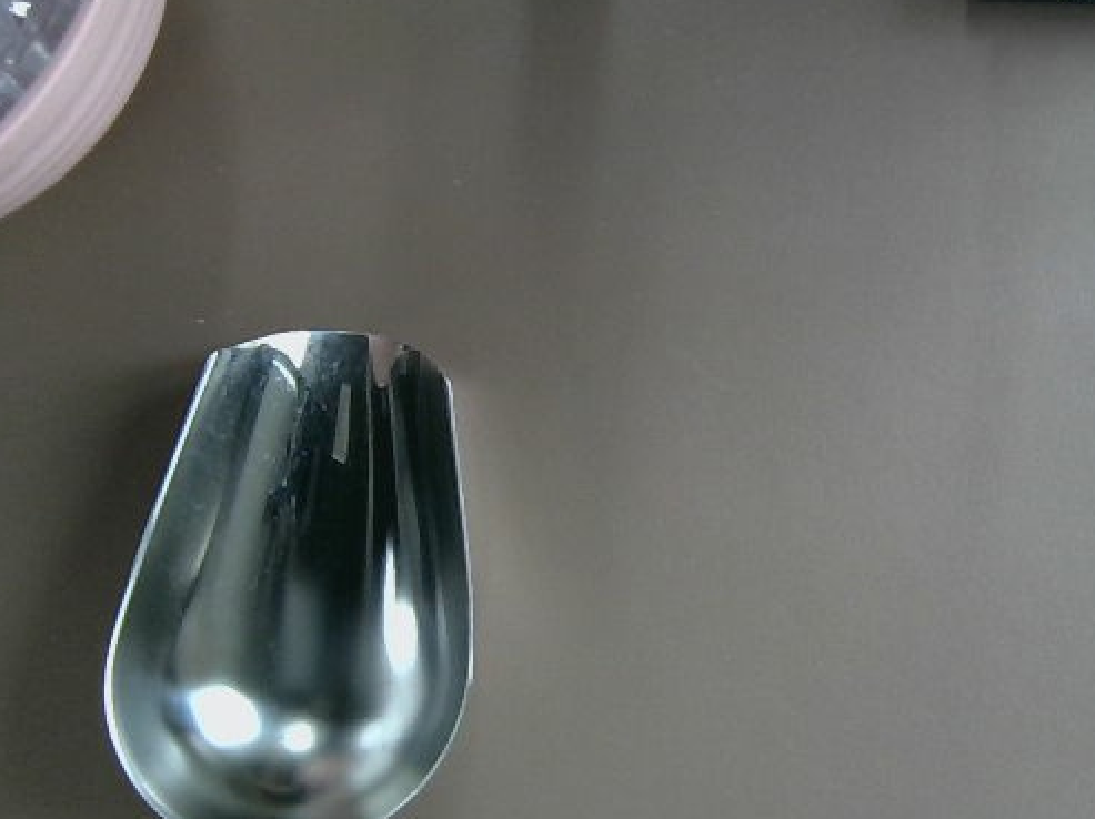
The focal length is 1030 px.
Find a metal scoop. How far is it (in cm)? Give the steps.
Location: (287, 607)
Opposite edges: (120, 603), (463, 705)
Size in the image = √((463 − 120)² + (705 − 603)²) = 358 px
Real size ≈ 9.8 cm
Distance = focal length × real size ÷ size in the image = 1030 × 9.8 ÷ 358 = 28.2 cm
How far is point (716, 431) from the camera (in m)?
0.329
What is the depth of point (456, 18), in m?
0.320
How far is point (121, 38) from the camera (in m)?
0.243
